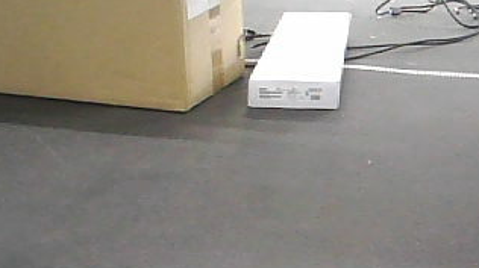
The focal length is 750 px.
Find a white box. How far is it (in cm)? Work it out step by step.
Location: (299, 70)
Opposite edges: (261, 58), (342, 61)
Span in pixels = sqrt((342 - 261)^2 + (61 - 58)^2) = 81 px
Actual span: about 13.4 cm
Depth = focal length * actual span / span in pixels = 750 * 13.4 / 81 = 124.1 cm
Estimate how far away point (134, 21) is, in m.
1.079
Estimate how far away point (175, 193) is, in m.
0.846
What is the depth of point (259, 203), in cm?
82.1
